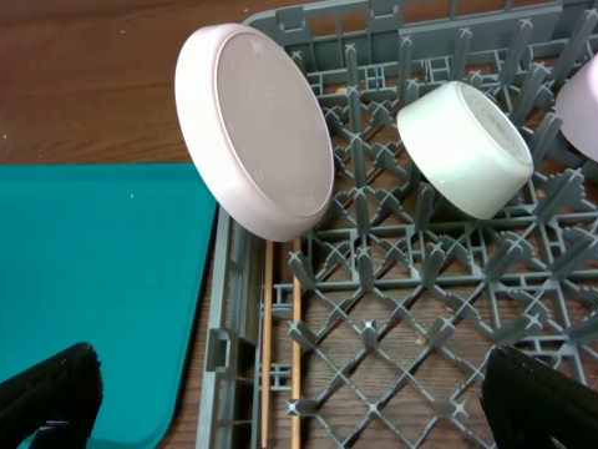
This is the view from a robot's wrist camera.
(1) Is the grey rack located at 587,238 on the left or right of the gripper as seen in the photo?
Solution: Right, as far as I can tell.
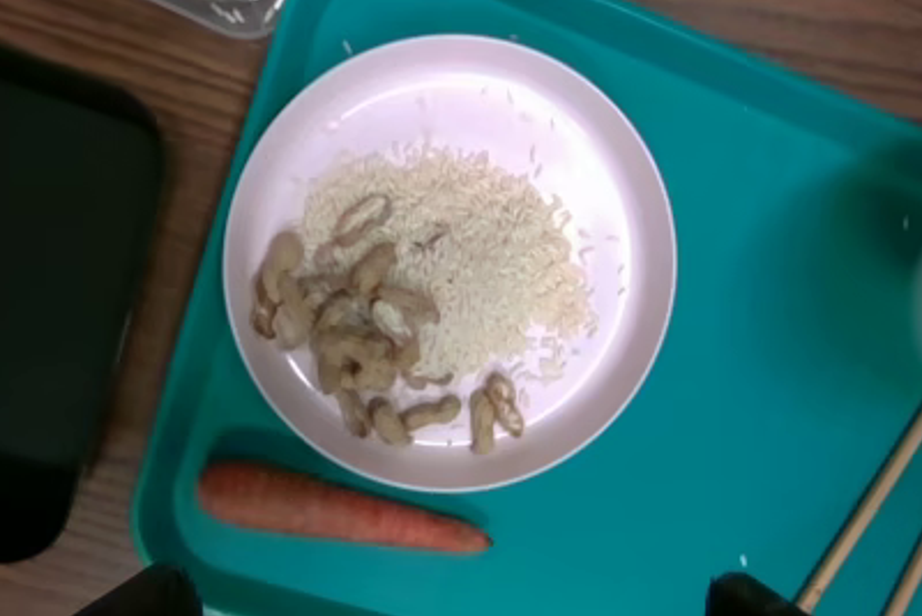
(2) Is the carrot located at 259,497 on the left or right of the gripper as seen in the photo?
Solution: Left, as far as I can tell.
